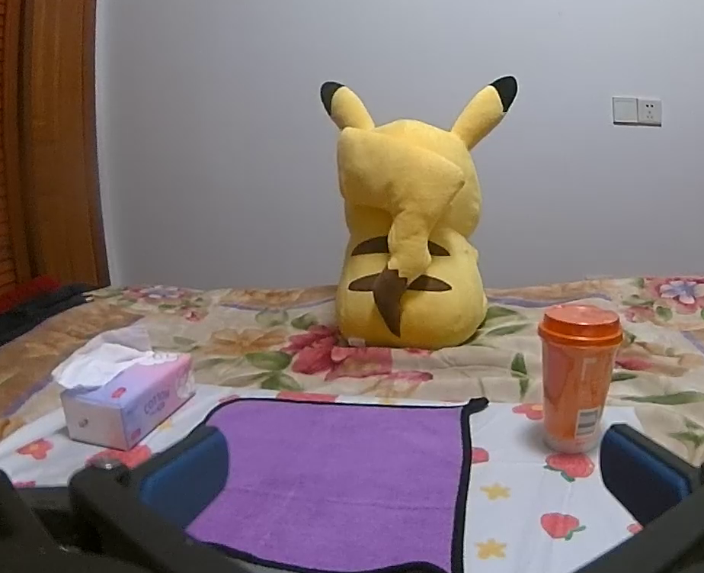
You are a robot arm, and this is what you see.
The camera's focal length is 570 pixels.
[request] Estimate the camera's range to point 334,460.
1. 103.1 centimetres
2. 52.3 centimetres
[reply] 2
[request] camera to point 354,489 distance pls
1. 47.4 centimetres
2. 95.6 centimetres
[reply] 1
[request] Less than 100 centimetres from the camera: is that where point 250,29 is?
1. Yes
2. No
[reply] 2
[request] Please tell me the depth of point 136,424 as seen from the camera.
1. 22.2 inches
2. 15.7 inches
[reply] 1
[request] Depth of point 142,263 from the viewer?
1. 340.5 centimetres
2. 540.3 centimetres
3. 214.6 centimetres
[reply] 3
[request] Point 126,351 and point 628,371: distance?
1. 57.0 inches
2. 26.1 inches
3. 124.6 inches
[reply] 2
